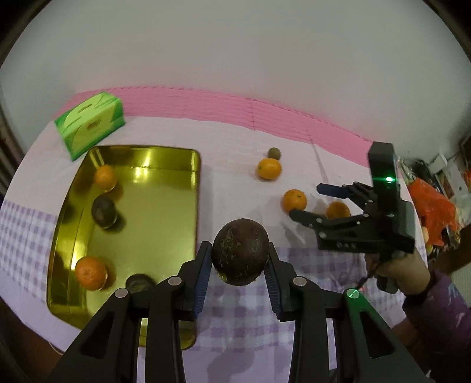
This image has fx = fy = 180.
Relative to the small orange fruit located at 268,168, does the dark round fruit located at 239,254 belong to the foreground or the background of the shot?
The foreground

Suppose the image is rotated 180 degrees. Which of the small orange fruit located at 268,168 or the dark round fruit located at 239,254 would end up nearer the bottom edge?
The small orange fruit

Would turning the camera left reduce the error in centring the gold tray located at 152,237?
Yes

